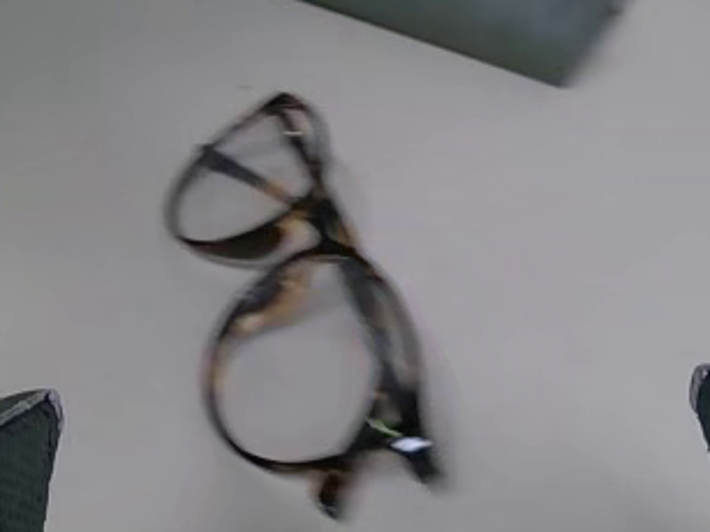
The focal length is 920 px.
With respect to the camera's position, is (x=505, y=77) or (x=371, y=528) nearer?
(x=371, y=528)

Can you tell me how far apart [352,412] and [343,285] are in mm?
41

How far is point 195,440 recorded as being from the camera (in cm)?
19.2

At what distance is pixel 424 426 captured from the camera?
0.637 feet

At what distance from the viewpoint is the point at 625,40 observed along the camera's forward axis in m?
0.346

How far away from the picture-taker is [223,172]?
265 mm

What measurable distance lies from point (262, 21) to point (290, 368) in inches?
6.60

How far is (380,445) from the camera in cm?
19.2

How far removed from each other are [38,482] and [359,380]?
0.124 metres

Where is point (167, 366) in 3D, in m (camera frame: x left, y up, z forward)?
(0.043, -0.023, 0.207)

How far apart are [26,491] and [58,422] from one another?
1.2 cm

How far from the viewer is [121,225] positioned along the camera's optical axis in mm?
243

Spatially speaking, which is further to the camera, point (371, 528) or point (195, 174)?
point (195, 174)

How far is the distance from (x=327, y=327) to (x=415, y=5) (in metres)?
0.154

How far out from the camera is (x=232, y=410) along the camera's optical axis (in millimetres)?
199

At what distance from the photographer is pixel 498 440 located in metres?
0.198

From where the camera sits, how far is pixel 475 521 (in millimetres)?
181

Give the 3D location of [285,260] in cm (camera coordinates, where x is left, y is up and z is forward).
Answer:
(1.7, 0.1, 22.9)

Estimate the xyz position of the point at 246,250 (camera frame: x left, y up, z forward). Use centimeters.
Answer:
(2.8, 0.4, 23.4)

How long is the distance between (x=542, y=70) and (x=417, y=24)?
0.154 feet
